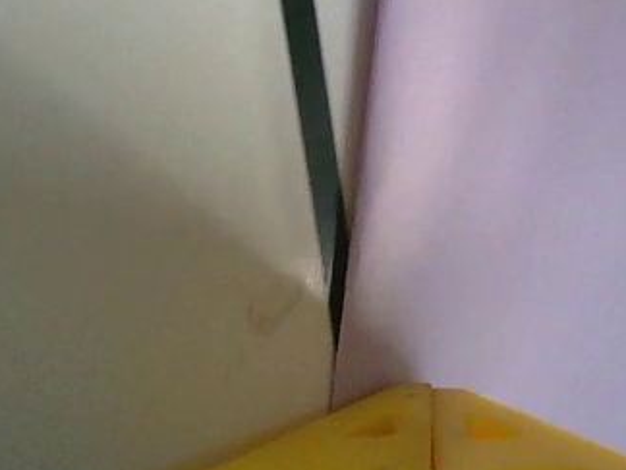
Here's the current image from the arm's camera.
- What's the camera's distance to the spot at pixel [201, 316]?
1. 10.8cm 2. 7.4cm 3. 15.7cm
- 2.
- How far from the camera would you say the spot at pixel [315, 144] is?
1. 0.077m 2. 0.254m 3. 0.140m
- 1.
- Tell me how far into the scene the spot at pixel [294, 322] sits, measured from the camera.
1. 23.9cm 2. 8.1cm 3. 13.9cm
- 2.
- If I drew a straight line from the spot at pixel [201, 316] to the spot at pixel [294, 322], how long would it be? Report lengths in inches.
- 0.4in
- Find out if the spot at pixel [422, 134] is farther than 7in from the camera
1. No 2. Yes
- 1.
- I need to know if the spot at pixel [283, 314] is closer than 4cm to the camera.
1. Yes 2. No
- 2.
